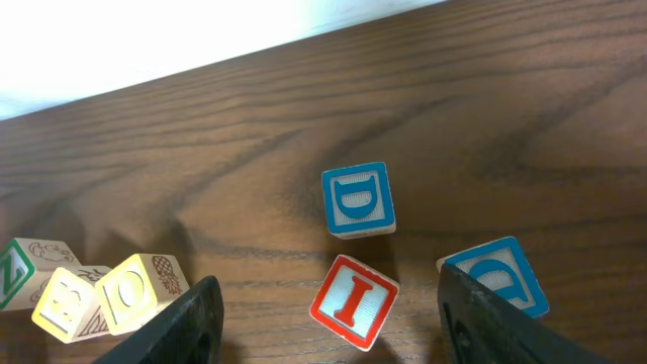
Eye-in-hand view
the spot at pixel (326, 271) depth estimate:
0.174m.
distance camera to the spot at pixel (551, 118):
0.168m.
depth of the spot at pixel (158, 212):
0.208m.
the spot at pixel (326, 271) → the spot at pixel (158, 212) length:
0.115m.
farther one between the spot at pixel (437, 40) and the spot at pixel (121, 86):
The spot at pixel (121, 86).
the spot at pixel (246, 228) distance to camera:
0.191m.
